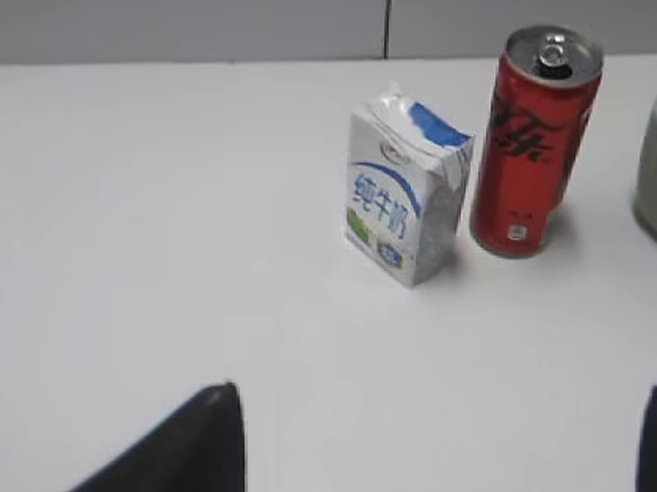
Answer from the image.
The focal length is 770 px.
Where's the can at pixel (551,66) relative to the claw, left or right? The answer is right.
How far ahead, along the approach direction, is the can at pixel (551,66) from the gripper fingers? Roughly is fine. The can at pixel (551,66) is 31 cm ahead.
